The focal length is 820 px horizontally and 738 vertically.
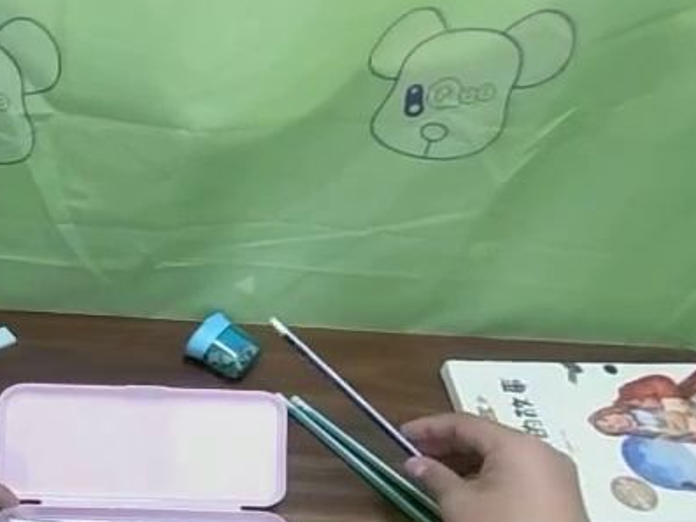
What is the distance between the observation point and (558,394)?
2.413 ft

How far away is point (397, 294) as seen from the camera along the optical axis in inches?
28.54

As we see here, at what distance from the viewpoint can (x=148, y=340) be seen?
0.678m

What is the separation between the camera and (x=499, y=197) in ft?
2.222

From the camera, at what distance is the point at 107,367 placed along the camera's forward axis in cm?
63.2

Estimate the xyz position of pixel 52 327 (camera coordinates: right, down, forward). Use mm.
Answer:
(-240, 56, 661)

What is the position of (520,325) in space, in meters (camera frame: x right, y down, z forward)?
(0.146, 0.066, 0.810)

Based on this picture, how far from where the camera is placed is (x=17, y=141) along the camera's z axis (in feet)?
1.751

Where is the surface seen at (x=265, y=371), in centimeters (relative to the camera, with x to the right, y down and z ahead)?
(-6.2, 9.7, 67.7)

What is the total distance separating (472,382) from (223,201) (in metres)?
0.263

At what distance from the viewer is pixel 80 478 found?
516 millimetres

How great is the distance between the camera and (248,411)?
22.32 inches

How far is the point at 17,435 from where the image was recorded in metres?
0.509
